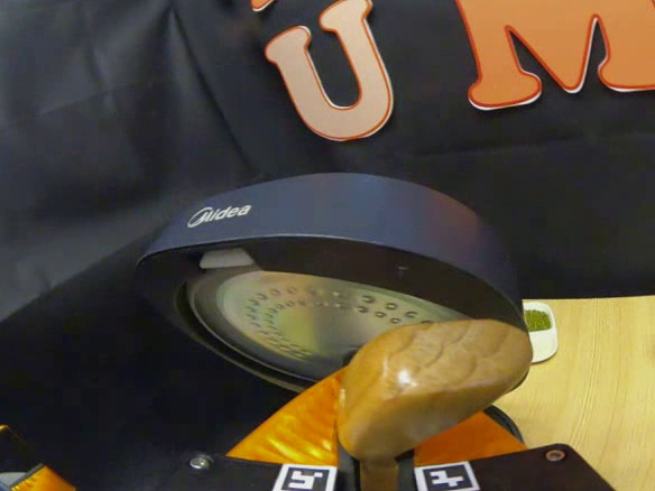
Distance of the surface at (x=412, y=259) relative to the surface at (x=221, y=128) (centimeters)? 80.1 cm
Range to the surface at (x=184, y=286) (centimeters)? 16.8 cm
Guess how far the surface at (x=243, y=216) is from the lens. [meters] 0.123 m
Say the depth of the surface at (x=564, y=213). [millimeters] 496 mm
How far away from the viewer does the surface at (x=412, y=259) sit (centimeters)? 10.1 cm
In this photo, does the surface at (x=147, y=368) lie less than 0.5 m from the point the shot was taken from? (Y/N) N
